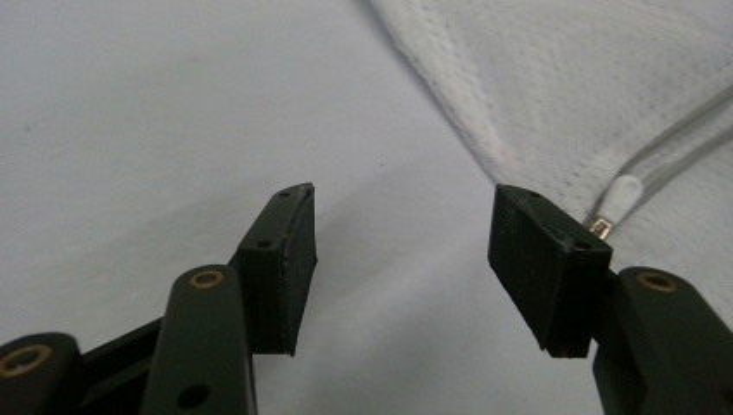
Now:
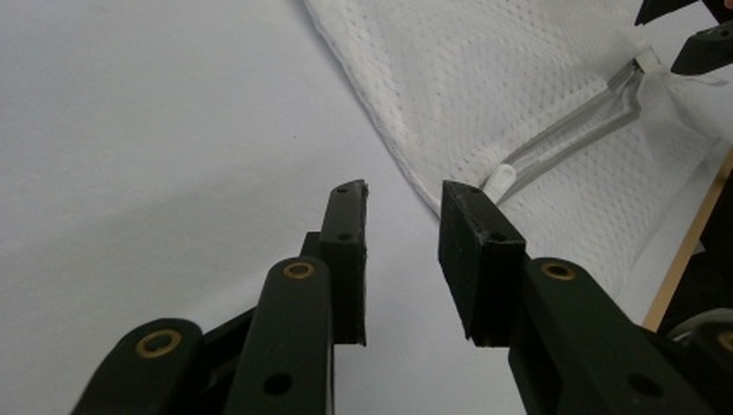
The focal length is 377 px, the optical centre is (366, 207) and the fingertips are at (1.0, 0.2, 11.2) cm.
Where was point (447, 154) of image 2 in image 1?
[553, 169]
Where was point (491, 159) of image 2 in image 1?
[606, 169]
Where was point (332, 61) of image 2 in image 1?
[416, 79]
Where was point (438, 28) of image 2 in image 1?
[531, 26]
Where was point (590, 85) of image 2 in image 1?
[730, 65]
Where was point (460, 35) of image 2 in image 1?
[559, 30]
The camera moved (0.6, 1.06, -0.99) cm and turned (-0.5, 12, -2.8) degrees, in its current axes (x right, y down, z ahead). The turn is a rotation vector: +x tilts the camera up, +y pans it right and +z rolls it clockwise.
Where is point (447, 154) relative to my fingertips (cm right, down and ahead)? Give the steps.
In image 1: (553, 169)
Lens distortion: small
With the camera's turn undone = (553, 169) rotated by (0.5, -12, 2.8) degrees = (464, 175)
Shift in y = 175 − 154 = 21 px
Pixels from centre = 175 − 207 = -32 px
Depth = (focal length × move down − pixels from centre × move ahead) / shift = (377 × 1.06 − (-32) × (-0.99)) / 21 = (399.62 − 31.68) / 21 = 367.94 / 21 = 17.5 cm
Right of the camera = (x − centre x) × depth / focal length = (447 − 366) × 17.5 / 377 = 3.8 cm
Down from the camera = (y − centre y) × depth / focal length = (154 − 207) × 17.5 / 377 = -2.5 cm
Offset = (right, down, depth) − fingertips = (3.8, -2.5, 17.5) − (1.0, 0.2, 11.2) = (2.8, -2.7, 6.3) cm
Between the fingers? no
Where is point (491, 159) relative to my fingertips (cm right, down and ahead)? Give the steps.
In image 1: (606, 169)
Lens distortion: small
With the camera's turn undone = (606, 169) rotated by (0.5, -12, 2.8) degrees = (508, 178)
Shift in y = 178 − 159 = 19 px
Pixels from centre = 178 − 207 = -29 px
Depth = (focal length × move down − pixels from centre × move ahead) / shift = (377 × 1.06 − (-29) × (-0.99)) / 19 = (399.62 − 28.71) / 19 = 370.91 / 19 = 19.5 cm
Right of the camera = (x − centre x) × depth / focal length = (491 − 366) × 19.5 / 377 = 6.5 cm
Down from the camera = (y − centre y) × depth / focal length = (159 − 207) × 19.5 / 377 = -2.5 cm
Offset = (right, down, depth) − fingertips = (6.5, -2.5, 19.5) − (1.0, 0.2, 11.2) = (5.5, -2.7, 8.3) cm
Between the fingers? no
